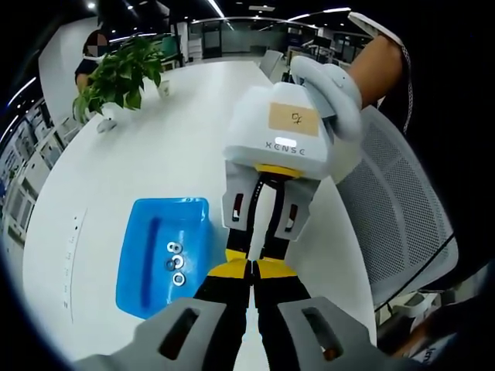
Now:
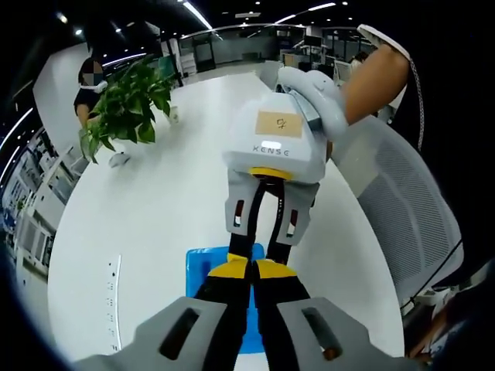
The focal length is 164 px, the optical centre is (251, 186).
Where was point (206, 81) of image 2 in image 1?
[206, 64]
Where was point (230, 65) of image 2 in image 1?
[237, 55]
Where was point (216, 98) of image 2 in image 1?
[211, 79]
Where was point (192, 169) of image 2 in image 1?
[169, 136]
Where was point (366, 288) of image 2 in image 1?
[336, 283]
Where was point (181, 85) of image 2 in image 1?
[181, 66]
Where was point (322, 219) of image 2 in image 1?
hidden
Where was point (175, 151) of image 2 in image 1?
[159, 120]
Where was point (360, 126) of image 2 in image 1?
hidden
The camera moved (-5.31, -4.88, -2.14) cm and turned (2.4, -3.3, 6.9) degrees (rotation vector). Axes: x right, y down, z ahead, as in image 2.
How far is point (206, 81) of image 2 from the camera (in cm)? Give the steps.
Same point in image 1: (206, 64)
Lens distortion: too large to triangulate
Estimated depth: about 130.6 cm
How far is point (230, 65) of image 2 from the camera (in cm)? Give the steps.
Same point in image 1: (237, 55)
Lens distortion: too large to triangulate
Estimated depth: about 486.0 cm
